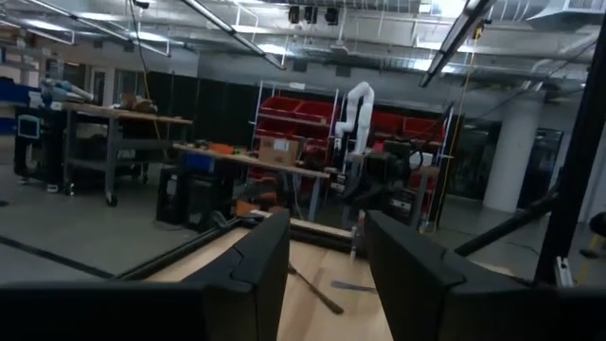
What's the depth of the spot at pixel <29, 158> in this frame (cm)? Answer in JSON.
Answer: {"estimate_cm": 351.0}
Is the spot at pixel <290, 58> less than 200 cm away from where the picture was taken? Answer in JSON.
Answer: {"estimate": false}
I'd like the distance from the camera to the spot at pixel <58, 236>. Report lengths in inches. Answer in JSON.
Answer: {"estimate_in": 95.4}
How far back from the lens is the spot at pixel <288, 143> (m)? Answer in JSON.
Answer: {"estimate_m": 2.915}
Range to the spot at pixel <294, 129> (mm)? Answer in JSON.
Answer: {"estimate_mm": 4365}
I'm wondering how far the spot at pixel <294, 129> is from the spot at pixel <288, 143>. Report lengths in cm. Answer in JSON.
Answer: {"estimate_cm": 149.0}
